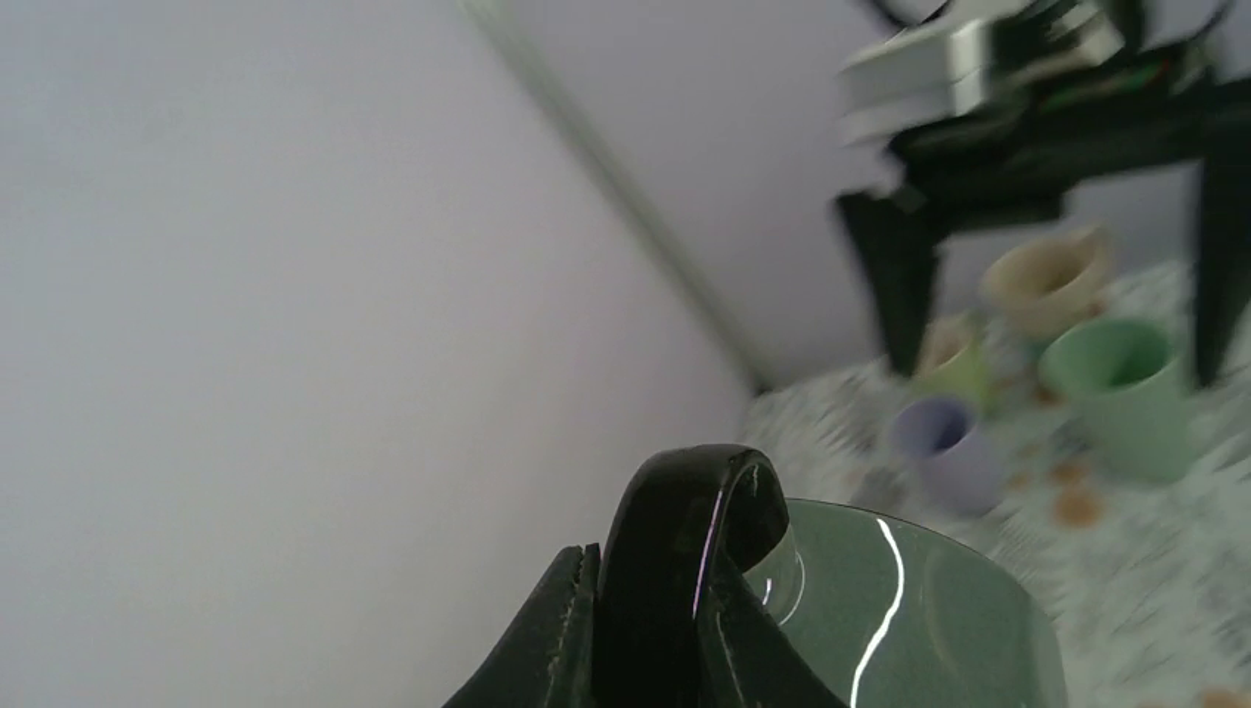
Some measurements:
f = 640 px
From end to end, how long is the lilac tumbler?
4.6 inches
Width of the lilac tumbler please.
2.6 inches
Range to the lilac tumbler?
23.0 inches
